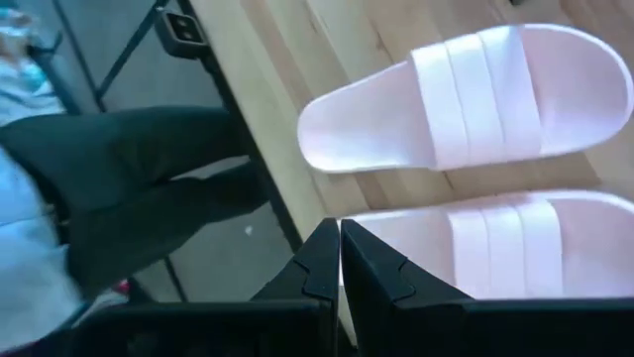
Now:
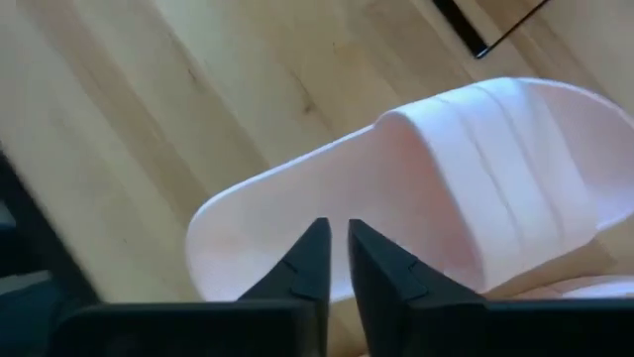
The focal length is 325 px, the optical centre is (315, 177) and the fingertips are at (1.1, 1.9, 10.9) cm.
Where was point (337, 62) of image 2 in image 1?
[402, 12]
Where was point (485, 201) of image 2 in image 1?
[450, 116]
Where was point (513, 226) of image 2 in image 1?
[466, 136]
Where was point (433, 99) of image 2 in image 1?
[442, 44]
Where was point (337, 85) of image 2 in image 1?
[400, 29]
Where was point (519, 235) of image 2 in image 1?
[469, 142]
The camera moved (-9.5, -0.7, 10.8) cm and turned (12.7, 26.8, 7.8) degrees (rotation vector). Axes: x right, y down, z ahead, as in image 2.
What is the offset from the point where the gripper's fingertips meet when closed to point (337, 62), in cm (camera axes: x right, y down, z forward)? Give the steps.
In image 1: (402, 12)
Lens distortion: small
Without the rotation = (402, 12) rotated by (-12.7, -26.8, -7.8) degrees = (229, 96)
Disparity in x = 229 - 337 = -108 px
Pixels from centre = 229 - 315 = -86 px
Depth = (focal length * move right - pixels from centre * move ahead) / disparity = (325 * (-9.5) - (-86) * 10.8) / (-108) = (-3087.5 - (-928.8)) / (-108) = -2158.7 / (-108) = 20.0 cm
Right of the camera = (x - centre x) * depth / focal length = (337 - 315) * 20.0 / 325 = 1.4 cm
Down from the camera = (y - centre y) * depth / focal length = (62 - 177) * 20.0 / 325 = -7.1 cm
From the fingertips = (right, down, depth) - fingertips = (1.4, -7.1, 20.0) - (1.1, 1.9, 10.9) = (0.3, -9.0, 9.1) cm
Is that point where the fingertips would close? no
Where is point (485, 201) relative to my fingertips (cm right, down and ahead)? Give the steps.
In image 1: (450, 116)
Lens distortion: small
Without the rotation = (450, 116) rotated by (-12.7, -26.8, -7.8) degrees = (286, 185)
Disparity in x = 286 - 485 = -199 px
Pixels from centre = 286 - 315 = -29 px
Depth = (focal length * move right - pixels from centre * move ahead) / disparity = (325 * (-9.5) - (-29) * 10.8) / (-199) = (-3087.5 - (-313.2)) / (-199) = -2774.3 / (-199) = 13.9 cm
Right of the camera = (x - centre x) * depth / focal length = (485 - 315) * 13.9 / 325 = 7.3 cm
Down from the camera = (y - centre y) * depth / focal length = (201 - 177) * 13.9 / 325 = 1.0 cm
From the fingertips = (right, down, depth) - fingertips = (7.3, 1.0, 13.9) - (1.1, 1.9, 10.9) = (6.2, -0.9, 3.0) cm
Is that point where the fingertips would close? no
